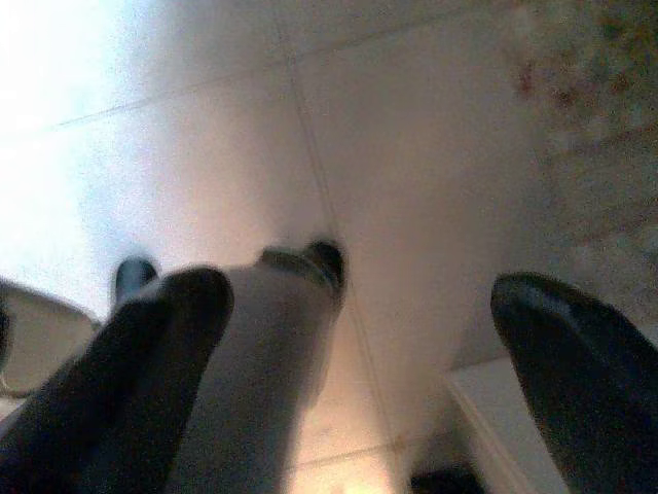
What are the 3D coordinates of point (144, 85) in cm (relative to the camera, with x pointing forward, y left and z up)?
(51.7, 23.1, 19.5)

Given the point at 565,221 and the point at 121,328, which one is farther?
the point at 565,221

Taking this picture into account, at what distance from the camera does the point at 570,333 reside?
0.236 ft

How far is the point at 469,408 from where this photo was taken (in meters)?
0.503

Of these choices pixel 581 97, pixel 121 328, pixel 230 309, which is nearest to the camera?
pixel 121 328

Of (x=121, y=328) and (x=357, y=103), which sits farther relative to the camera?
(x=357, y=103)

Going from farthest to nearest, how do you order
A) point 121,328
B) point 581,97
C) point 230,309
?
point 581,97, point 230,309, point 121,328

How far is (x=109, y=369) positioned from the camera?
0.062 m

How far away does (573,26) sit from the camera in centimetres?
49.9

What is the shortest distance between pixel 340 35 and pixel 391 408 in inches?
18.69

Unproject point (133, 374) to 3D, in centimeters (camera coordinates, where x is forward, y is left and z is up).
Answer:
(6.3, 3.0, -2.0)

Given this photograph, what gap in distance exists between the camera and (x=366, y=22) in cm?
50.0

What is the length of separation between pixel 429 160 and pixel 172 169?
12.76 inches

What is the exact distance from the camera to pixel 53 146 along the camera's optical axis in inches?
20.93

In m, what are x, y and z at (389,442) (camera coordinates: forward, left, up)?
(0.544, -0.080, -0.265)

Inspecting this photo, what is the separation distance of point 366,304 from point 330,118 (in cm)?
23.7

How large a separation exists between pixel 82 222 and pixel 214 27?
30.0 centimetres

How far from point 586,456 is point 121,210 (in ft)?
1.846

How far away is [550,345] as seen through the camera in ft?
0.256

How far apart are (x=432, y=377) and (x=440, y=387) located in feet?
0.056

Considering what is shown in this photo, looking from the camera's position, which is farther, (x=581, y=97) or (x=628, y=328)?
(x=581, y=97)

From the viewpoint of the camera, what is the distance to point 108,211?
0.534 meters

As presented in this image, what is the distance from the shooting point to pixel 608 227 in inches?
20.26
